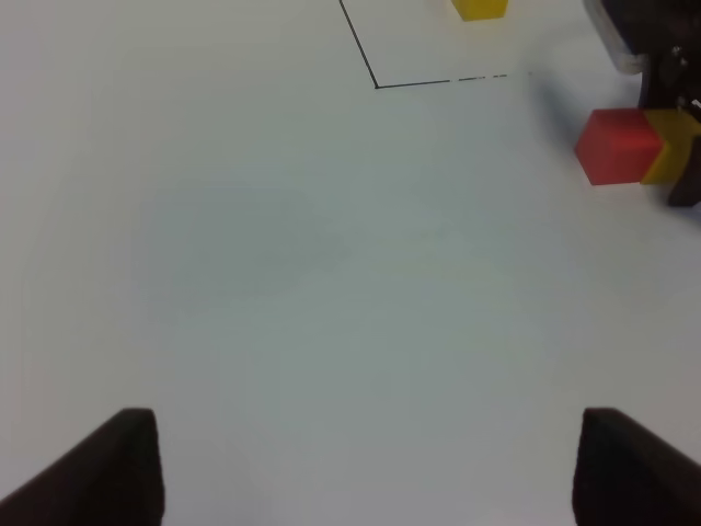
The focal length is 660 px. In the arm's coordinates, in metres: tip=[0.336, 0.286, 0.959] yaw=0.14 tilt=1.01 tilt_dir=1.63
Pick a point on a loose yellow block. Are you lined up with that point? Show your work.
Loose yellow block: pixel (668, 147)
Where the gripper would land, going straight down: below the image
Gap right in the image ~ 0.232 m
Gap up in the image ~ 0.271 m
Image right, in the arm's axes = (cos(yaw), sin(yaw)) = (cos(0.14), sin(0.14)) = (0.990, 0.140)
Image up, in the arm's axes = (-sin(yaw), cos(yaw)) = (-0.140, 0.990)
Move = gap right * image right + gap up * image up = 0.232 * (0.990, 0.140) + 0.271 * (-0.140, 0.990) = (0.192, 0.301) m
Target = tip + move = (0.336, 0.286) + (0.192, 0.301) = (0.528, 0.587) m
Length of the move = sqrt(0.192**2 + 0.301**2) = 0.357 m
Lined up (within 0.02 m)? 0.357 >= 0.02, so no
